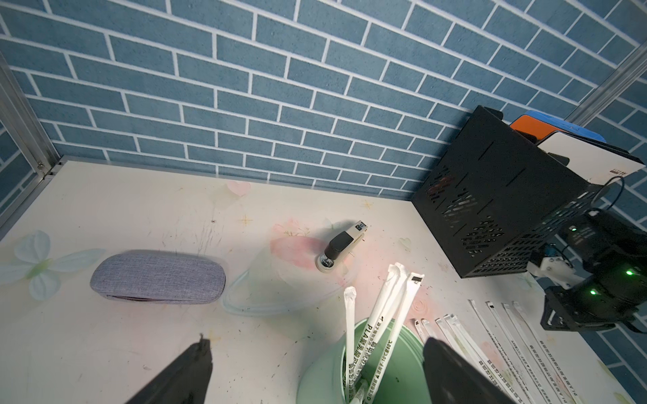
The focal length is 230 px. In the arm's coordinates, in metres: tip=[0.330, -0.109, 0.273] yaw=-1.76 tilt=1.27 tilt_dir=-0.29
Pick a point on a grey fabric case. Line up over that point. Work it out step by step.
Grey fabric case: pixel (157, 276)
Where the gripper would land: below the image
Offset right in the image ~ -0.154 m
Offset up in the image ~ 0.133 m
Image right, in the arm's axes = (cos(yaw), sin(yaw)) = (cos(-1.76), sin(-1.76)) = (-0.188, -0.982)
Image up, in the arm's axes = (-sin(yaw), cos(yaw)) = (0.982, -0.188)
Move = offset right * image right + offset up * image up = -0.154 * (-0.188, -0.982) + 0.133 * (0.982, -0.188) = (0.160, 0.126) m
Goal = tip + move = (0.330, -0.109) + (0.160, 0.126) = (0.490, 0.017) m
Distance to move = sqrt(0.160**2 + 0.126**2) = 0.204 m
Lined up to begin with (within 0.02 m)? 0.204 >= 0.02, so no
